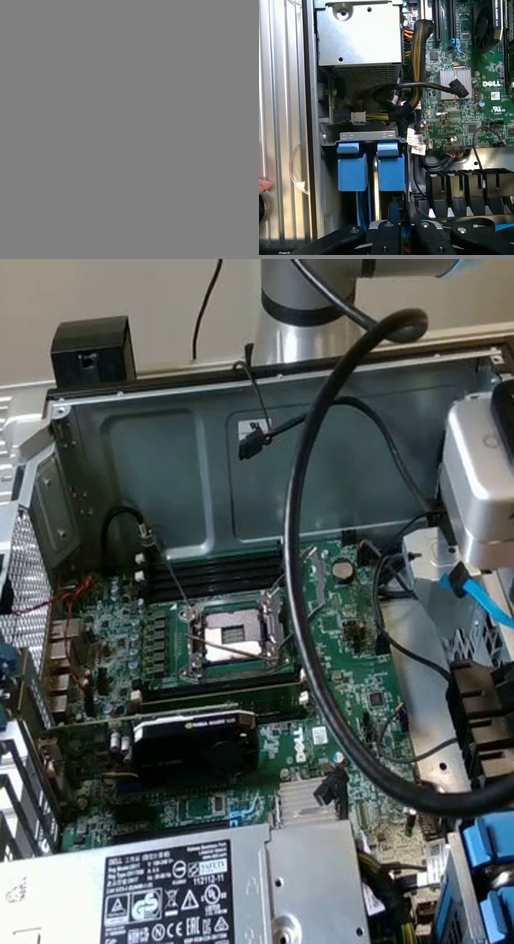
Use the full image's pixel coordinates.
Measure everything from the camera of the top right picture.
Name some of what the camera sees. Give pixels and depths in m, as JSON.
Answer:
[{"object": "disk", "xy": [392, 171], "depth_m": 0.165}, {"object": "grey power-supply box", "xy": [358, 37], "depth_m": 0.157}]

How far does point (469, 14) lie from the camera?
303mm

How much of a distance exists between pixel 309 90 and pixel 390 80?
85 millimetres

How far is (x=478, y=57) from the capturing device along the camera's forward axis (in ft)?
1.00

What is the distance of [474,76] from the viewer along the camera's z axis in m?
0.30

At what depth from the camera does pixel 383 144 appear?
0.17 metres

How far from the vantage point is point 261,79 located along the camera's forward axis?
0.33 metres

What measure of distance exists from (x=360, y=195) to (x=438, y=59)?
0.22 metres

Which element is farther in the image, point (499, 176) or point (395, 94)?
point (395, 94)

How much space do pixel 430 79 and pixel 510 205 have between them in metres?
0.19

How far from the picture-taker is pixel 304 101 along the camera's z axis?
0.33m

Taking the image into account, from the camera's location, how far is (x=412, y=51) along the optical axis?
0.731ft

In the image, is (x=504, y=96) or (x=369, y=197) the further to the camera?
(x=504, y=96)

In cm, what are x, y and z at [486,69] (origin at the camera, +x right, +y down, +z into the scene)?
(14.6, -8.5, 30.4)

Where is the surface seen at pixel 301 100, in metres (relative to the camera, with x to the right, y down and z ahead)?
(-0.135, -0.043, 0.329)

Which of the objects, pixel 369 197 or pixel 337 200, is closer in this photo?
pixel 369 197

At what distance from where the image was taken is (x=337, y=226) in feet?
0.67

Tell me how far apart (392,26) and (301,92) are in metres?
0.22
